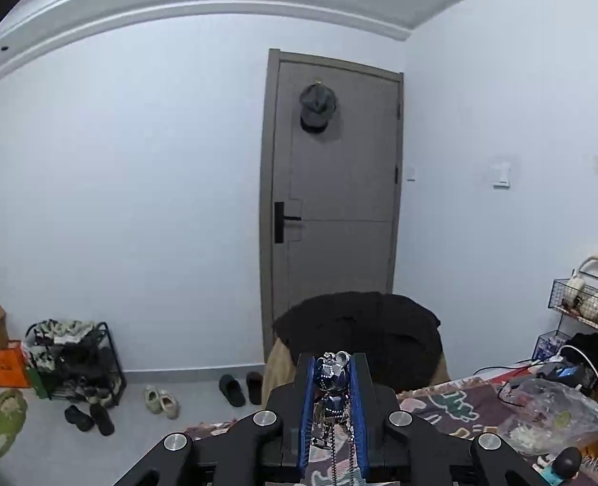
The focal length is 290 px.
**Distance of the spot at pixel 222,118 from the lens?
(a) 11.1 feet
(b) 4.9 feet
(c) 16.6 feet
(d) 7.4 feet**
b

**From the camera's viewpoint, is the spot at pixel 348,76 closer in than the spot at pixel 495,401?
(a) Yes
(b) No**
b

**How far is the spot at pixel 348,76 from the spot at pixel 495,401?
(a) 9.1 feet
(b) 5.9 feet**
b

